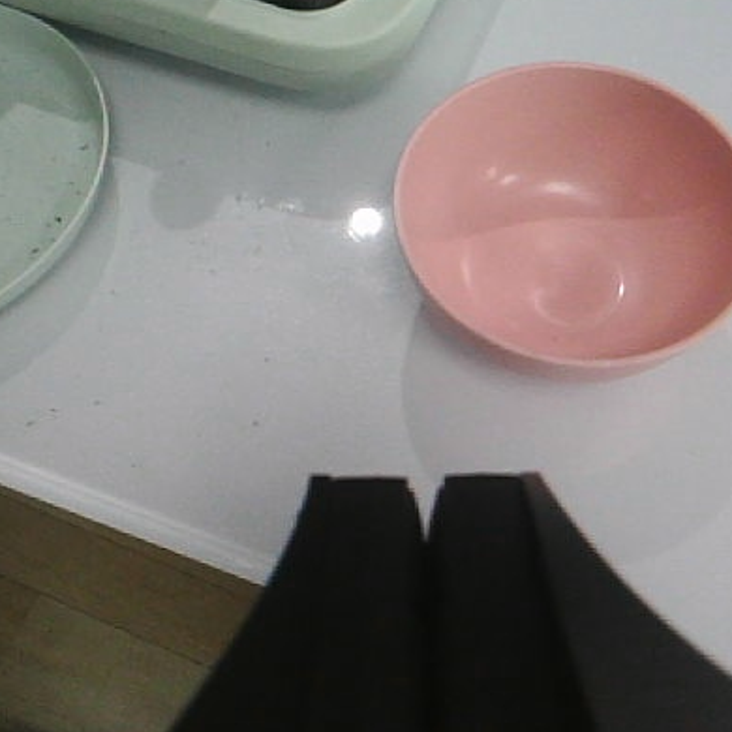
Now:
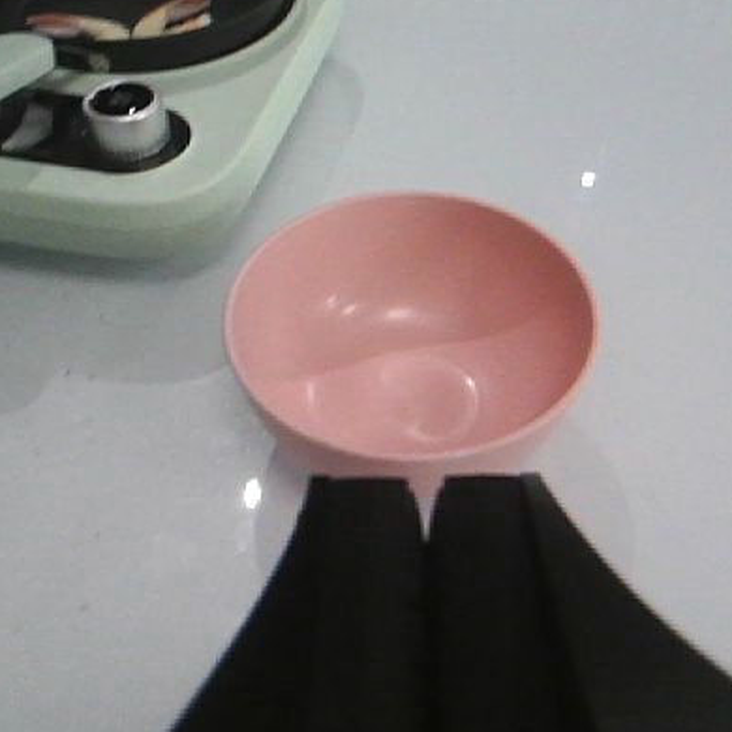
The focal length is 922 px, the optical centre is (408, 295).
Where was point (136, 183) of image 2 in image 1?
[312, 22]
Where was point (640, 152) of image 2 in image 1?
out of view
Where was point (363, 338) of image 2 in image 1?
[516, 204]
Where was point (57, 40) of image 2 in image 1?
out of view
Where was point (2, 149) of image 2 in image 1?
out of view
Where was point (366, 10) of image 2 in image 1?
out of view
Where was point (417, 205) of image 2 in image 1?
[591, 77]
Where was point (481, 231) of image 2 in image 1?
[652, 113]
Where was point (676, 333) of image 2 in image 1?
out of view
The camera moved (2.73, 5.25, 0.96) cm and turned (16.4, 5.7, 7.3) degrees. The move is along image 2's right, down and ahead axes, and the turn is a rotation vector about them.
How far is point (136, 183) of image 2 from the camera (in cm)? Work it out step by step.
Same point in image 1: (312, 22)
Lens distortion: small
With the camera's turn undone = (312, 22) rotated by (-16.4, -5.7, -7.3) degrees = (207, 311)
Parallax in y = 311 − 183 = 128 px
Pixels from centre = 311 − 295 = 16 px
Depth = (focal length × move down − pixels from centre × move ahead) / parallax = (922 × 5.25 − 16 × 0.96) / 128 = (4840.5 − 15.36) / 128 = 4825.14 / 128 = 37.7 cm
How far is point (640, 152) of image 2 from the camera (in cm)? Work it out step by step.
Same point in image 1: out of view, so can't triangulate
Depth ≈ 50.5 cm
